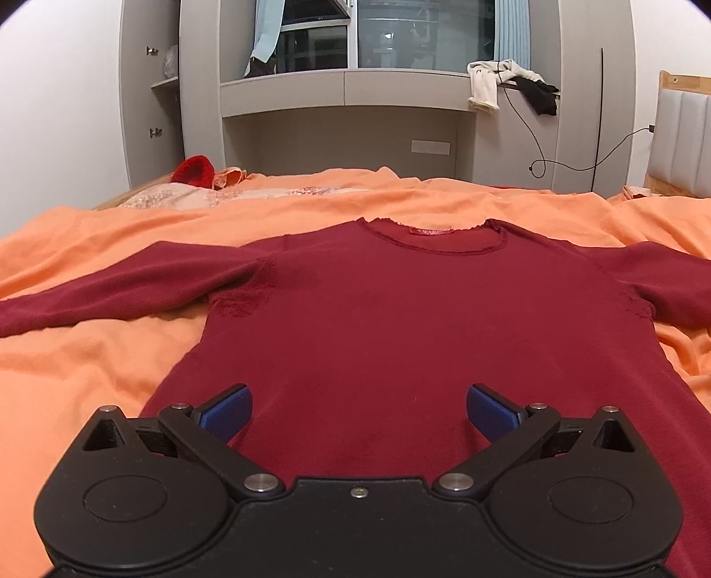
Q1. I'm trying to figure out if the dark red long-sleeved sweater near column 400, row 320 or the white garment near column 481, row 84 is closer to the camera. Which?
Options: the white garment | the dark red long-sleeved sweater
A1. the dark red long-sleeved sweater

Q2. Find the distance between the surface at column 377, row 377 and the white garment near column 481, row 84.
Options: 35.4 cm | 16.4 cm | 76.5 cm | 165.1 cm
A2. 165.1 cm

Q3. Is the surface at column 380, row 53 in front of the orange bed cover near column 89, row 355, as seen from the camera?
Options: No | Yes
A3. No

Q4. What's the depth to the surface at column 377, row 377?
Options: 19.5 cm | 38.9 cm
A4. 19.5 cm

